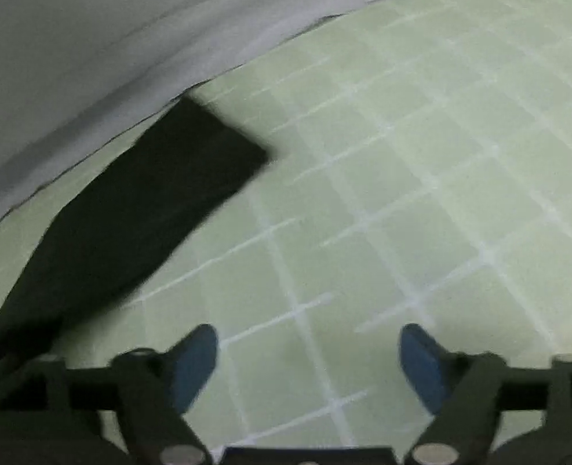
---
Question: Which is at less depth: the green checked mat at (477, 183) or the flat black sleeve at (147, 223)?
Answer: The green checked mat.

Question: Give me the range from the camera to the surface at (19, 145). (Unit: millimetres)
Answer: 319mm.

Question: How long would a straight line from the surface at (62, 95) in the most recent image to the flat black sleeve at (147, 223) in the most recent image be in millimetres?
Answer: 156mm.

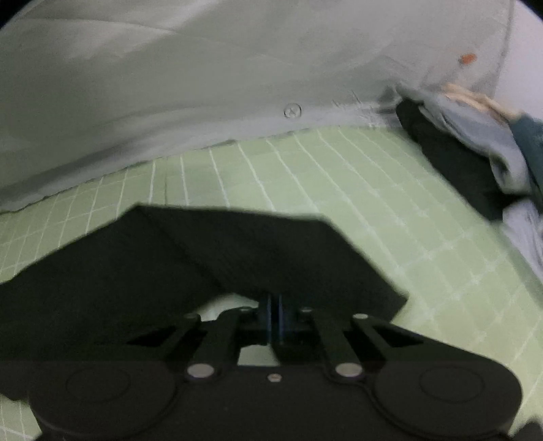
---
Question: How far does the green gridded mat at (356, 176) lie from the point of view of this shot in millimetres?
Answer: 274mm.

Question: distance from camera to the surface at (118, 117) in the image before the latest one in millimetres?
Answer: 336mm.

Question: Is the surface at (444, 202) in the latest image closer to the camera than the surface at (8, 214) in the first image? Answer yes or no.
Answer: Yes.

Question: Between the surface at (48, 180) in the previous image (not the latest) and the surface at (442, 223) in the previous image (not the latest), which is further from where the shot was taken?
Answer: The surface at (48, 180) in the previous image (not the latest).

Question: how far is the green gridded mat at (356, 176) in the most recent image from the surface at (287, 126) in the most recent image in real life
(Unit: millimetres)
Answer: 132mm.

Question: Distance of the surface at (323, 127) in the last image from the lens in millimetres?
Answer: 350mm.

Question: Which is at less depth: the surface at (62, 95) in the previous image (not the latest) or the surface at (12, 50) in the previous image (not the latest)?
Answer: The surface at (12, 50) in the previous image (not the latest).

